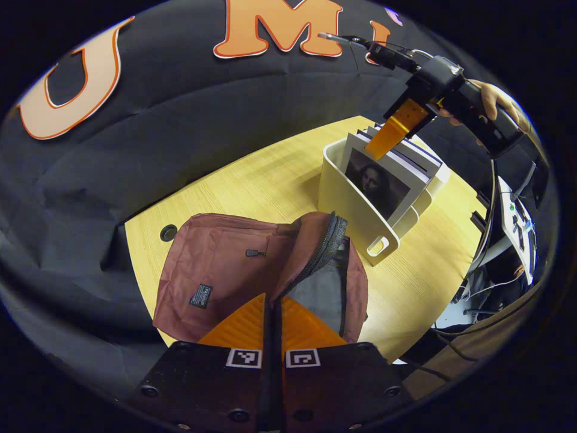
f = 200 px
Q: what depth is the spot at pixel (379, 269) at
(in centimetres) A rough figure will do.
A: 39 centimetres
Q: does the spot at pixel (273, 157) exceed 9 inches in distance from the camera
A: Yes
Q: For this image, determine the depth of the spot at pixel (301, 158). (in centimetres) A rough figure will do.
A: 59 centimetres
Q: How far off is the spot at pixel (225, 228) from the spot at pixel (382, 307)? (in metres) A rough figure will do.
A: 0.38 metres
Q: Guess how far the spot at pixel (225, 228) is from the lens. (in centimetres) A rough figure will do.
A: 35 centimetres
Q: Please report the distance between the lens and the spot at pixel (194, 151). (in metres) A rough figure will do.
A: 0.41 metres
